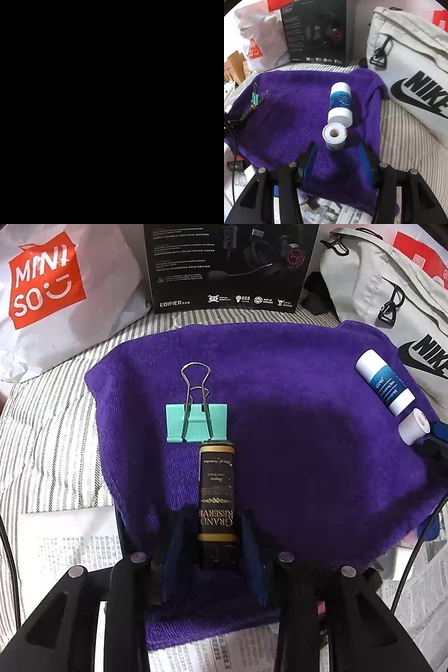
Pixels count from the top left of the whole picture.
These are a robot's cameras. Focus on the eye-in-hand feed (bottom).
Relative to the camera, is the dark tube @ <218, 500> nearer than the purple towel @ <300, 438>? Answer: yes
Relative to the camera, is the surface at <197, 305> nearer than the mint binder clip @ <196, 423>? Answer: no
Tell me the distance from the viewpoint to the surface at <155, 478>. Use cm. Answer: About 12.8 cm from the camera.
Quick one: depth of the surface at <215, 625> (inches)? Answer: About 3.6 in from the camera.
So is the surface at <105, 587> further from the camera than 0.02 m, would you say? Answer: yes
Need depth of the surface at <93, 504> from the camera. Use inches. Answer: 5.0 in.
